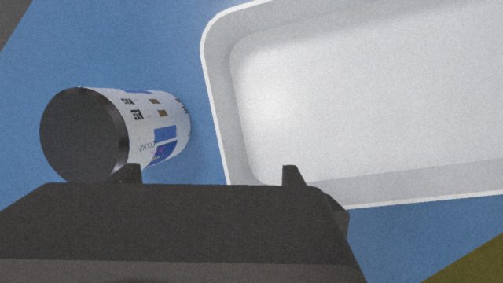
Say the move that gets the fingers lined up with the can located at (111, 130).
Left by 7.3 centimetres, up by 1.7 centimetres
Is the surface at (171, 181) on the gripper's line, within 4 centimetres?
No
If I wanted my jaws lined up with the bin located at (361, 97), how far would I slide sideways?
Right by 12.1 centimetres
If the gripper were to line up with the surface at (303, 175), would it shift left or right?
Right
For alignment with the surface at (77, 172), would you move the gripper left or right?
Left
